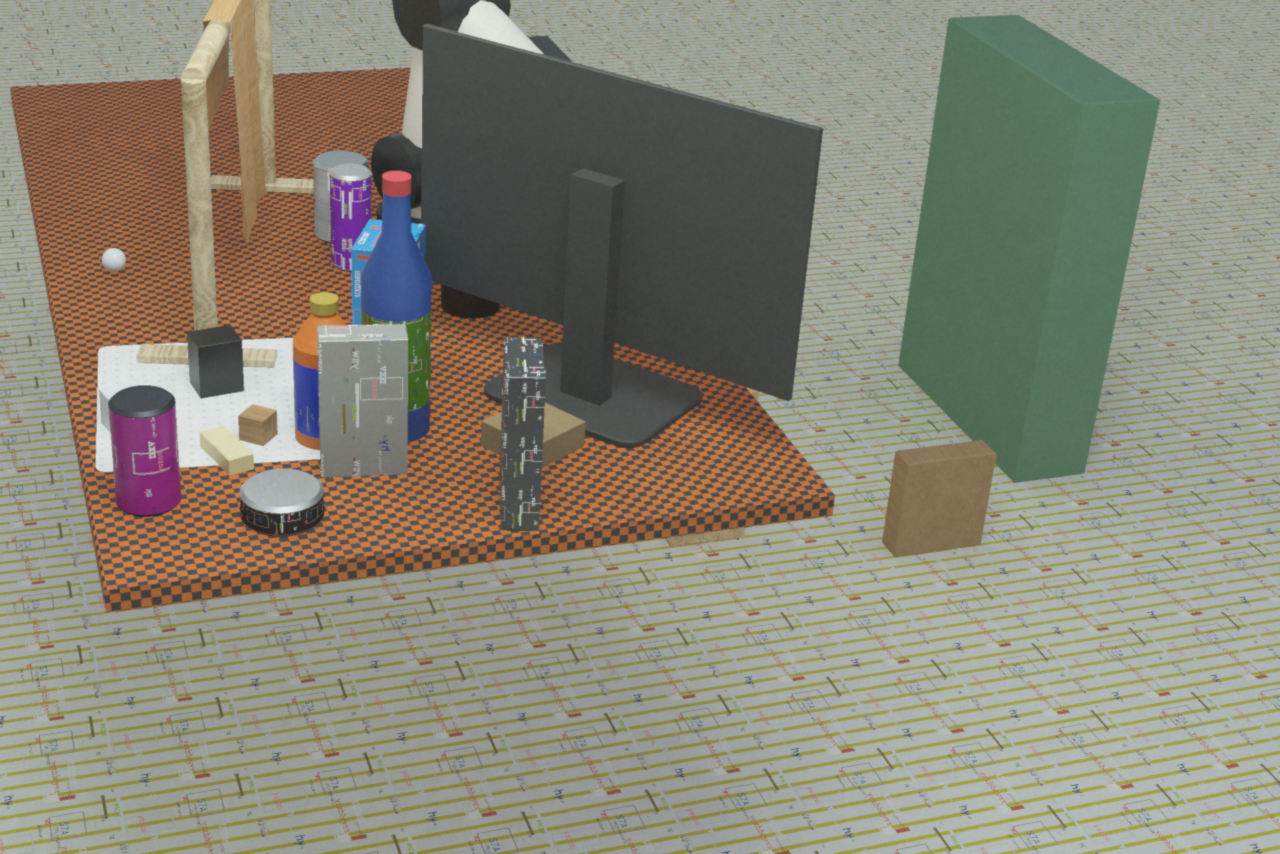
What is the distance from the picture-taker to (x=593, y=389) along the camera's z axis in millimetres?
2192

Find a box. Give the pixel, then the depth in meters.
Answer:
(363, 399), 1.998 meters

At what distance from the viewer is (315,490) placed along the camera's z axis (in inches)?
76.55

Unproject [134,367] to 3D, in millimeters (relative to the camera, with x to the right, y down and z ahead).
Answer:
(-591, -70, 2227)

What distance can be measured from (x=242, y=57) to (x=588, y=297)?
55.6 cm

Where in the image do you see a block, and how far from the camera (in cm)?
[257, 425], 207.4 cm

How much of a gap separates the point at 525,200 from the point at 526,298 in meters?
0.12

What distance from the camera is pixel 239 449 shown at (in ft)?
6.68

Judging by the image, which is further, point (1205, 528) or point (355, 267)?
point (1205, 528)

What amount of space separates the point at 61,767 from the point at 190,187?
1.12 metres

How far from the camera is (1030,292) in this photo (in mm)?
3660

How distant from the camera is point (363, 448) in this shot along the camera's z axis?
202.7 centimetres

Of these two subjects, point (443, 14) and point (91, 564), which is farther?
point (91, 564)

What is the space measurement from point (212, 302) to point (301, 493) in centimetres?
37.6

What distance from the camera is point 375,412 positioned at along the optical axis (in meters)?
2.01

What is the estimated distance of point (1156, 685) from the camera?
127.03 inches

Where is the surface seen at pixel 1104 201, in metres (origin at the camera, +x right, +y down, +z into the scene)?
(0.863, -0.419, 3.539)

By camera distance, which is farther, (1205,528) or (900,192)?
(900,192)

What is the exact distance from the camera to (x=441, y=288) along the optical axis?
241.0 centimetres
